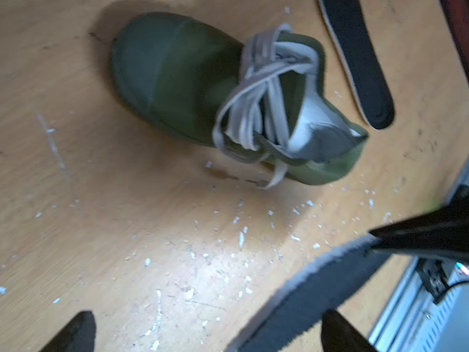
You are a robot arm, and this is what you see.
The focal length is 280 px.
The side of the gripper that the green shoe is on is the right.
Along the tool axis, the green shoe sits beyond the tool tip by 14.0 cm.
